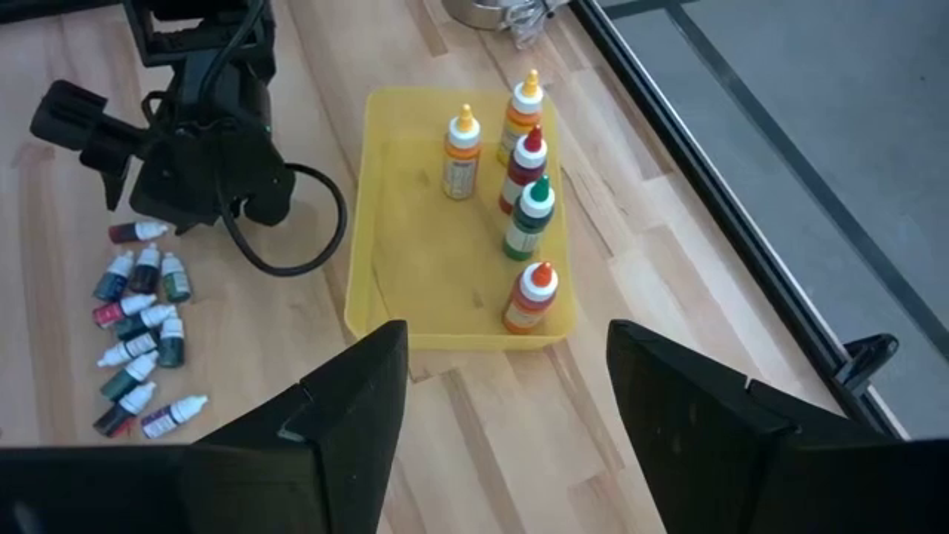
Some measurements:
The yellow plastic tray seen at 408,252 lies ahead of the gripper tips, along the gripper axis, by 35 cm.
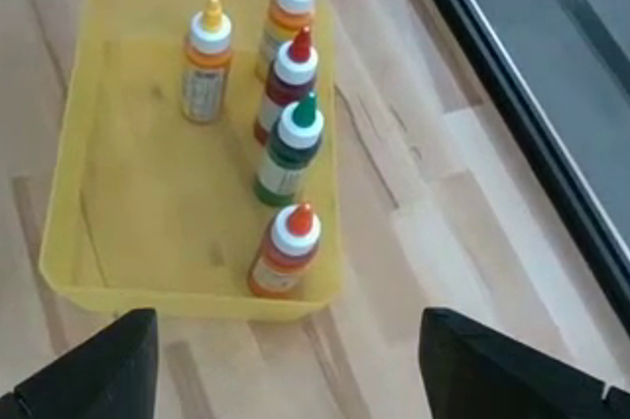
The yellow tray seen at 109,179 lies ahead of the gripper tips, along the gripper axis, by 37 cm.
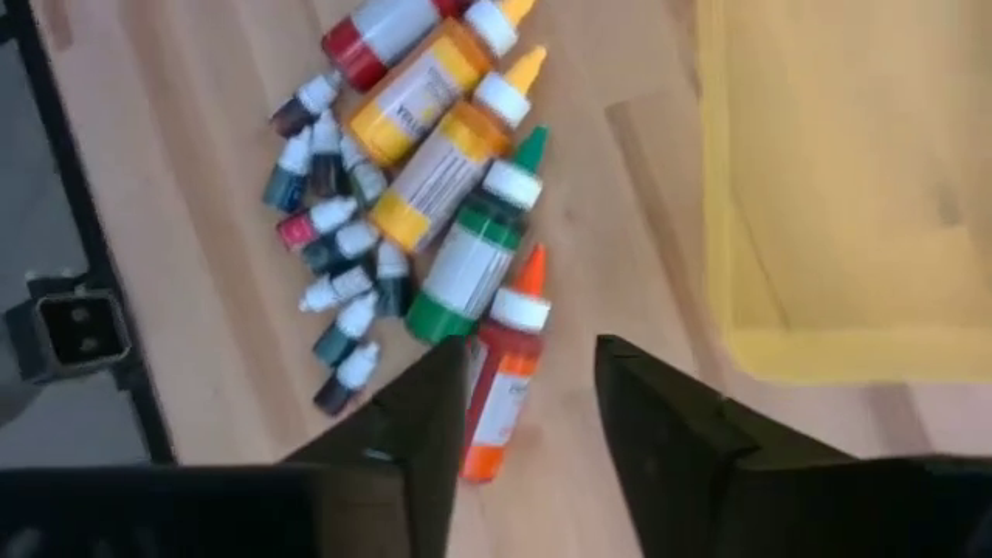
The orange-red bottle seen at 504,365 lies ahead of the gripper tips, along the gripper axis, by 12 cm.
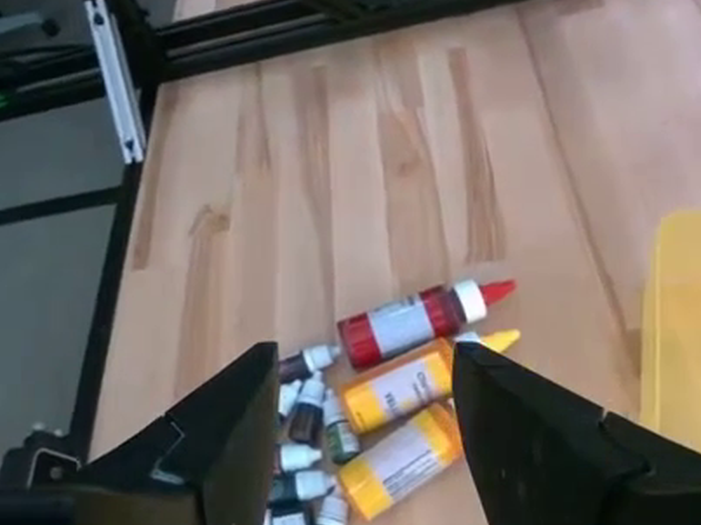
The red bottle seen at 407,327 lies ahead of the gripper tips, along the gripper axis, by 23 cm.
